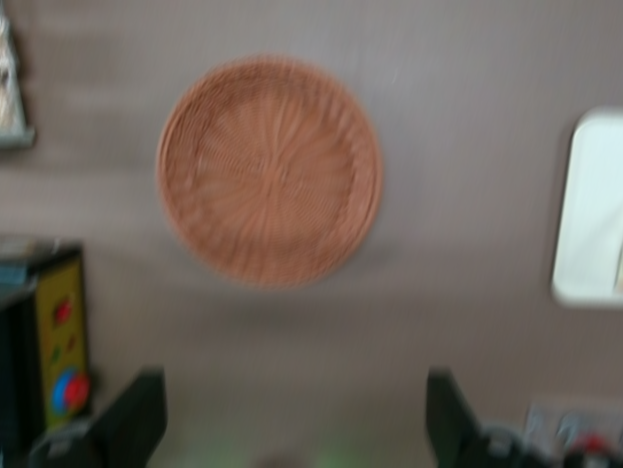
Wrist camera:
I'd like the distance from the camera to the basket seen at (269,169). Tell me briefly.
Maybe 616 millimeters.
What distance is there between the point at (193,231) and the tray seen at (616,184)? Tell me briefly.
approx 587 millimeters
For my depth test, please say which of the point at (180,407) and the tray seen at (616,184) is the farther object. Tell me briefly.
Farther: the point at (180,407)
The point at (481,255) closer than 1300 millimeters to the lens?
yes
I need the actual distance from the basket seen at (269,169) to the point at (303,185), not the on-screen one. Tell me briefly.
Looks like 52 millimeters.
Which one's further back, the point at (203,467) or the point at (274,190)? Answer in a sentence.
The more distant is the point at (203,467).
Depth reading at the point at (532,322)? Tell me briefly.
Depth: 645 millimeters.
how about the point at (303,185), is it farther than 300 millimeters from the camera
yes
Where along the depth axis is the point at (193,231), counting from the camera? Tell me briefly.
616 millimeters.
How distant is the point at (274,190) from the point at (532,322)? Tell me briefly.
approx 427 millimeters
